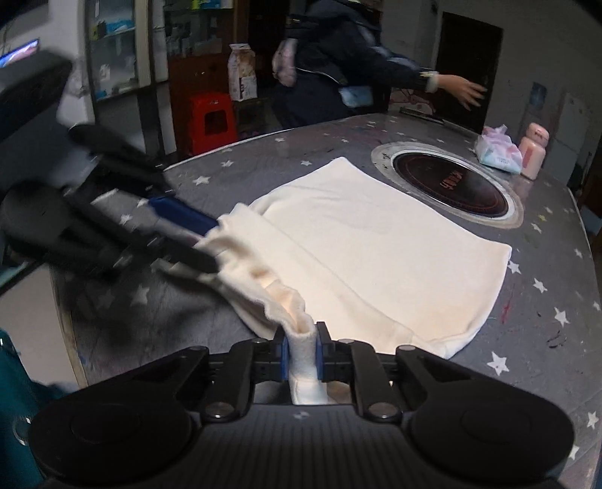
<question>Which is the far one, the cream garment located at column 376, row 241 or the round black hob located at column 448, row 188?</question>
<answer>the round black hob</answer>
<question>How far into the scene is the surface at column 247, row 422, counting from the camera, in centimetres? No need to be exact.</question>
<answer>approximately 5 cm</answer>
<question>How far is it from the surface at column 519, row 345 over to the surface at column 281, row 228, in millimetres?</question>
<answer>approximately 273 mm</answer>
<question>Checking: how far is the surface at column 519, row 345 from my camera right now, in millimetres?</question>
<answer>approximately 198 mm</answer>
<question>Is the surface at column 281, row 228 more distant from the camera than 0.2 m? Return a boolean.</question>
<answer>true</answer>
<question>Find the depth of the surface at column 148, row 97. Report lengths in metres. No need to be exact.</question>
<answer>approximately 1.35 m</answer>
